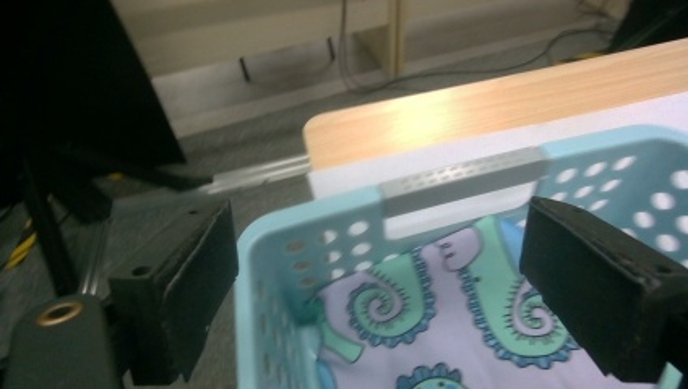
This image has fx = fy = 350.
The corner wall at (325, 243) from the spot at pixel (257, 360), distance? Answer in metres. roughly 0.058 m
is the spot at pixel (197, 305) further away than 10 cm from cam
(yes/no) no
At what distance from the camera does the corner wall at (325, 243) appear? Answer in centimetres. Approximately 16.2 cm.
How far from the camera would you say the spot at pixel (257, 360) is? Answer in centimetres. I'd say 12.0 cm.
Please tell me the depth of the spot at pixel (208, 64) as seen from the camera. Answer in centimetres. Somewhere near 120.0 cm.
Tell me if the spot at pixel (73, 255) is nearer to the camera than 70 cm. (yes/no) no
